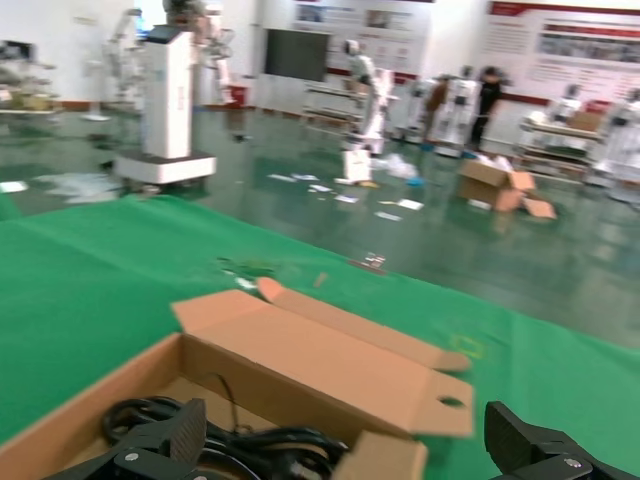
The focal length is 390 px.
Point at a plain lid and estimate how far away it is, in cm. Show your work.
Position in the image: (374, 380)
Edges: (185, 302), (471, 422)
Apparent size = √((471 − 185)² + (422 − 302)²) = 310 px
Physical size ≈ 31.8 cm
Distance = focal length × physical size / apparent size = 390 × 31.8 / 310 = 40.0 cm
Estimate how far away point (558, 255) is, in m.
3.131
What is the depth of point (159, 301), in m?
0.514
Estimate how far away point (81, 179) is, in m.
3.084
